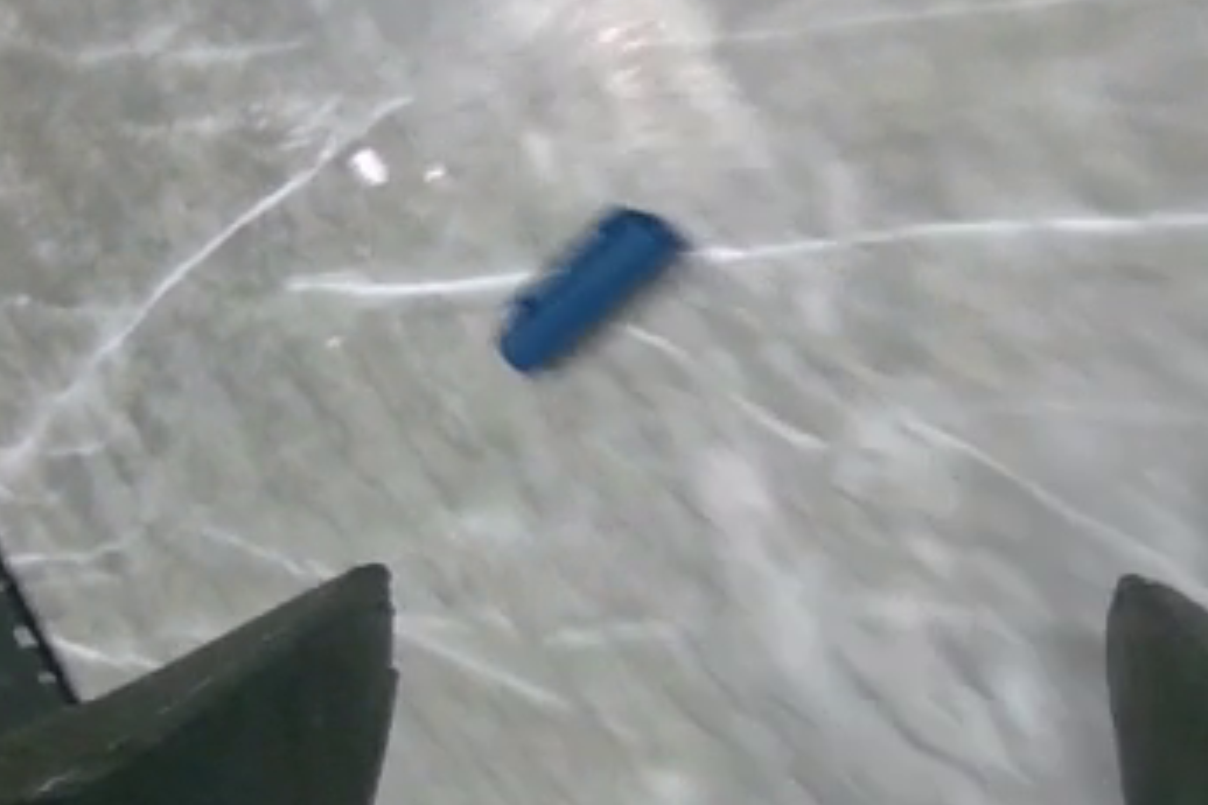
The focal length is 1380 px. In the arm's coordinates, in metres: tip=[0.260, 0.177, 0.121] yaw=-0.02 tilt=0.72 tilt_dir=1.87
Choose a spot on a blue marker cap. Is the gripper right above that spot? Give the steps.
Blue marker cap: pixel (632, 246)
Going straight down, the gripper lands at: (937, 417)
Error right in the image ≈ -0.060 m
Error up in the image ≈ 0.032 m
Image right, in the arm's axes = (cos(yaw), sin(yaw)) = (cos(-0.02), sin(-0.02)) = (1.000, -0.020)
Image up, in the arm's axes = (-sin(yaw), cos(yaw)) = (0.020, 1.000)
Move = error right × image right + error up × image up = -0.060 × (1.000, -0.020) + 0.032 × (0.020, 1.000) = (-0.059, 0.033) m
Target = tip + move = (0.260, 0.177) + (-0.059, 0.033) = (0.201, 0.210) m
Length of the move = √((-0.059)² + 0.033²) = 0.068 m
Lined up (within 0.02 m)? 0.068 ≥ 0.02, so no
